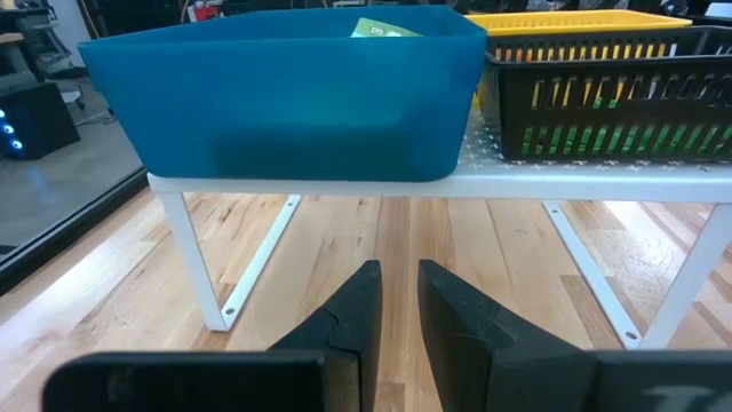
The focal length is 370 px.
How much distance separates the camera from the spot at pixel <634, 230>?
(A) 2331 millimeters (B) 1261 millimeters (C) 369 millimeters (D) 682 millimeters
C

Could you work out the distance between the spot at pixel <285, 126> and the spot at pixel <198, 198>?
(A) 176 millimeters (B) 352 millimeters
B

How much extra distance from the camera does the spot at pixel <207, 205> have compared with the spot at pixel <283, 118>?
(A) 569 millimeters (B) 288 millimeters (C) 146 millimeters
B

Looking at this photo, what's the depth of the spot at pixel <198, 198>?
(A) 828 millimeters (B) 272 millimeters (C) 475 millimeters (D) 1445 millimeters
C

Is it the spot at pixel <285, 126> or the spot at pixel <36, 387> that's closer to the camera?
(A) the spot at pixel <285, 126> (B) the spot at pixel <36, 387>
A

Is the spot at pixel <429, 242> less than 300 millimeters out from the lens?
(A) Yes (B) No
B

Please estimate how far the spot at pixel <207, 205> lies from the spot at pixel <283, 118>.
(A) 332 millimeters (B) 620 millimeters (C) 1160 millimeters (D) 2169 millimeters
A

